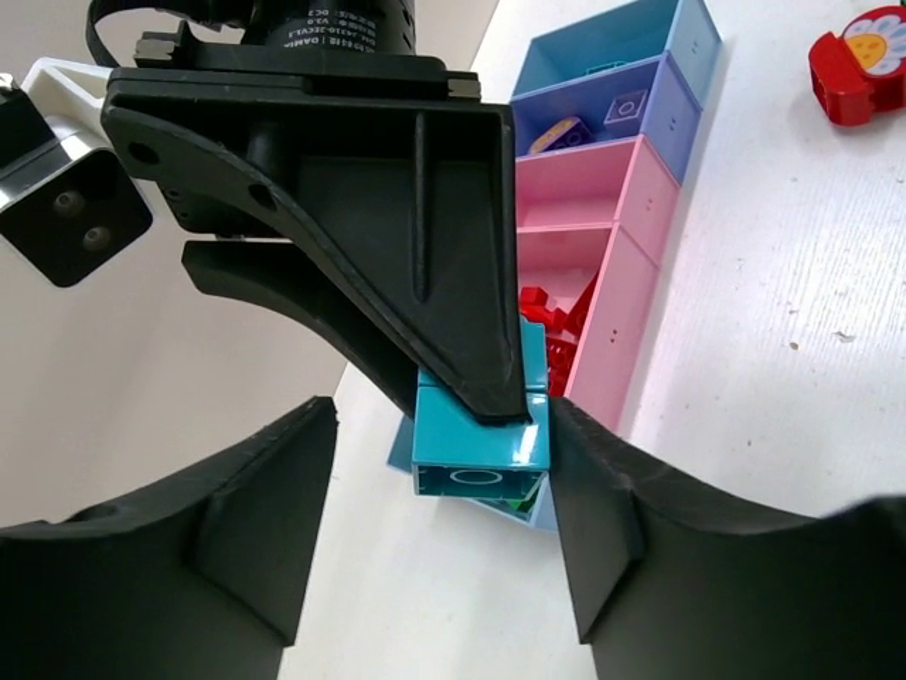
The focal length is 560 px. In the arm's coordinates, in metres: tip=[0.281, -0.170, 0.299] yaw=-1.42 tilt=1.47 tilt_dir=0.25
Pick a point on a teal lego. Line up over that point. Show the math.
Teal lego: pixel (463, 459)
Going straight down, the gripper lands at: (768, 553)
Error right in the image ≈ 0.016 m (as if seen from straight overhead; perspective puts the point's pixel left of the landing spot)
Error up in the image ≈ -0.020 m (as if seen from straight overhead; perspective puts the point's pixel above the landing spot)
Image right, in the arm's axes = (cos(yaw), sin(yaw)) = (cos(-1.42), sin(-1.42)) = (0.150, -0.989)
Image up, in the arm's axes = (-sin(yaw), cos(yaw)) = (0.989, 0.150)
Move = error right × image right + error up × image up = 0.016 × (0.150, -0.989) + (-0.020) × (0.989, 0.150) = (-0.017, -0.019) m
Target = tip + move = (0.281, -0.170) + (-0.017, -0.019) = (0.264, -0.189) m
Distance to move = √((-0.017)² + (-0.019)²) = 0.025 m
Lined up before moving (within 0.02 m)? 0.025 ≥ 0.02, so no
